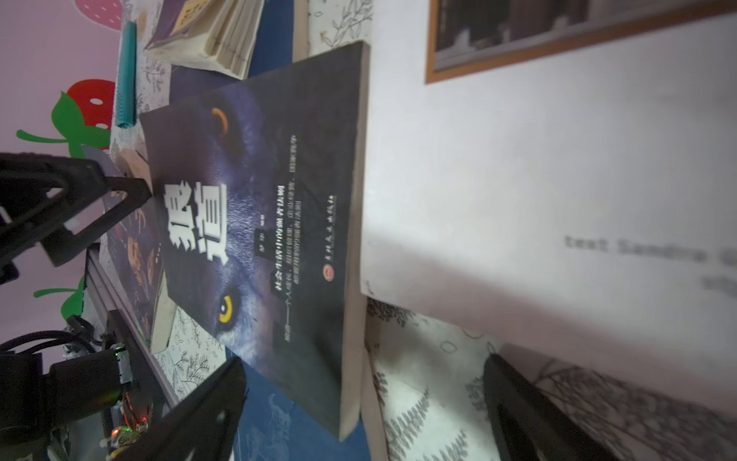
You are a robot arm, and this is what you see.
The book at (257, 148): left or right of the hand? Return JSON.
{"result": "left"}
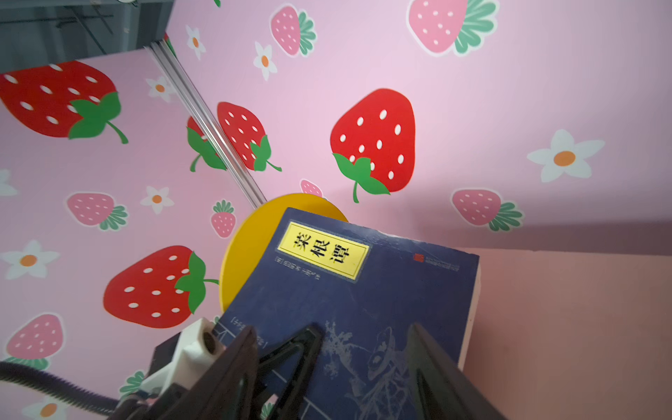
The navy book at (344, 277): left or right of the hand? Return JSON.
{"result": "right"}
